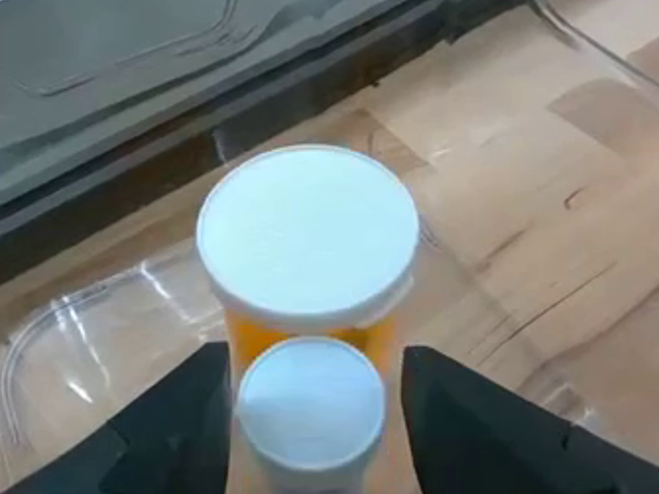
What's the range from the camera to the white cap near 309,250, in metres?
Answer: 0.124
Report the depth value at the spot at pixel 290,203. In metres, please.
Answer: 0.131
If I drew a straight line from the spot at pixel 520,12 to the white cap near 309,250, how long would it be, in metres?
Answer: 0.214
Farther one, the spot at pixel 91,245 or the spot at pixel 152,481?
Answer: spot at pixel 91,245
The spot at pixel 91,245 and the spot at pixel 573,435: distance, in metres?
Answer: 0.178
